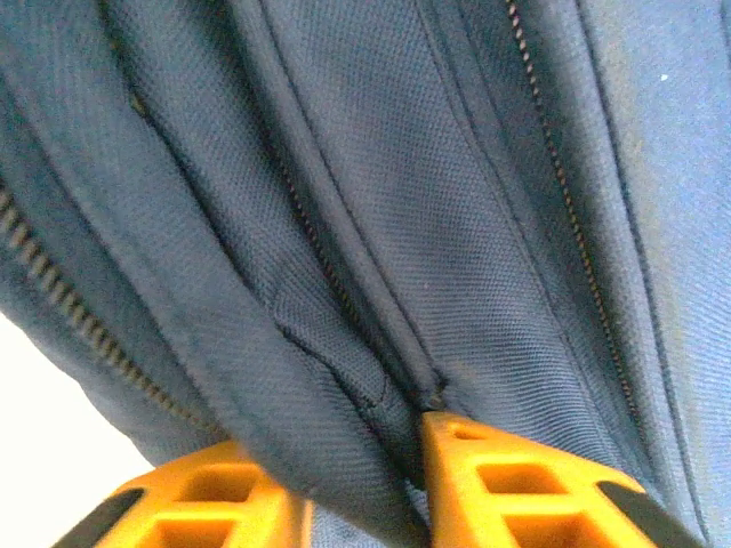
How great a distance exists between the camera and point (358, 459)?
73 mm

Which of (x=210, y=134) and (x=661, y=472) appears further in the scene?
(x=661, y=472)

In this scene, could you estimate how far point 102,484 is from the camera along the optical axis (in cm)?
12.2

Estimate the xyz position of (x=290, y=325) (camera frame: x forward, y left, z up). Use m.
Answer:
(0.077, 0.012, -0.009)

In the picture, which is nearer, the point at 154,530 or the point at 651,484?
the point at 154,530

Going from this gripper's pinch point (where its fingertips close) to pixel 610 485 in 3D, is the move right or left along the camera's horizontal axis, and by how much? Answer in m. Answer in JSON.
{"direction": "right", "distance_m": 0.034}

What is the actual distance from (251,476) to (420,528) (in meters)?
0.03

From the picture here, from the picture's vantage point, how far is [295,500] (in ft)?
0.23

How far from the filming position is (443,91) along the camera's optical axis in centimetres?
7.4

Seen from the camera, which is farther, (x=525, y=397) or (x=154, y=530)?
(x=525, y=397)

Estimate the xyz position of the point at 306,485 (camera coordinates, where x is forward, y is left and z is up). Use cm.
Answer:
(6.7, 0.8, -3.2)

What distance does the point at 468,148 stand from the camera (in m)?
0.08

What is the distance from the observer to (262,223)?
0.247ft

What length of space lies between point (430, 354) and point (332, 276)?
0.03 meters

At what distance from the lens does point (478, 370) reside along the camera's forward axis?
0.297 feet

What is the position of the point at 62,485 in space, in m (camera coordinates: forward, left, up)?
(0.119, 0.081, -0.058)

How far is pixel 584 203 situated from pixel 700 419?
5.9 cm

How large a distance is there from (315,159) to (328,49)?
0.056 ft

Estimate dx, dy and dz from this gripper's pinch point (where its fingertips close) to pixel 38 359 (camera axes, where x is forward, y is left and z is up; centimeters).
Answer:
(1.5, 8.0, 1.3)

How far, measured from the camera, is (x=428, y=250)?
0.08m

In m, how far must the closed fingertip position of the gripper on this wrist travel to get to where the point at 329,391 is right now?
0.02

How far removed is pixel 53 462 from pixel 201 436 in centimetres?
6.8

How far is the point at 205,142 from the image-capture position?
0.229ft
